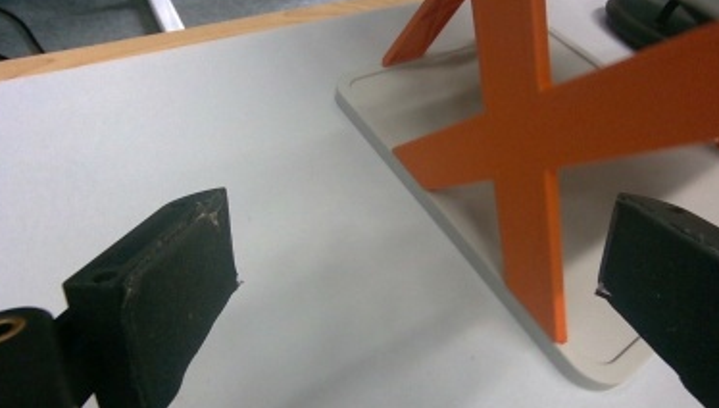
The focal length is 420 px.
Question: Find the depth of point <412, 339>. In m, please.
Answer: 0.206

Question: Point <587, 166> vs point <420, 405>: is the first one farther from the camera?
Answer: Yes.

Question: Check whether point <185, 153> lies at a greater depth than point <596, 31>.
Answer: No.

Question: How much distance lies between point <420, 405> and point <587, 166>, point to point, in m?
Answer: 0.198

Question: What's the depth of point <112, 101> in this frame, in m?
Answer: 0.289

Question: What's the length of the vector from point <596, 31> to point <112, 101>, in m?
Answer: 0.444

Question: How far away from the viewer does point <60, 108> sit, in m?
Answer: 0.280

